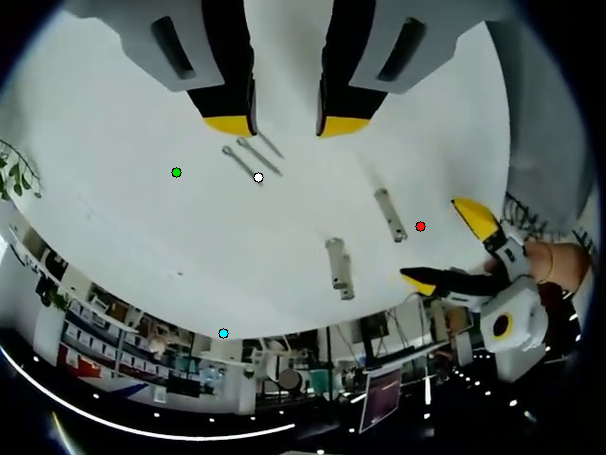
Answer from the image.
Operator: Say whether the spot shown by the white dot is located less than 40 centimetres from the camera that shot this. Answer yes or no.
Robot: yes
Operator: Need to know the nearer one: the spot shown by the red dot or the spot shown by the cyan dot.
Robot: the spot shown by the red dot
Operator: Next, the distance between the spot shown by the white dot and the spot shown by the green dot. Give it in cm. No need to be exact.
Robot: about 9 centimetres
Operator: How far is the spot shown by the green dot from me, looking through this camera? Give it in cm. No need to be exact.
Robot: about 18 centimetres
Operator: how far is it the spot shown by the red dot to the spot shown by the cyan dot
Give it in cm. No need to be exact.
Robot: about 82 centimetres
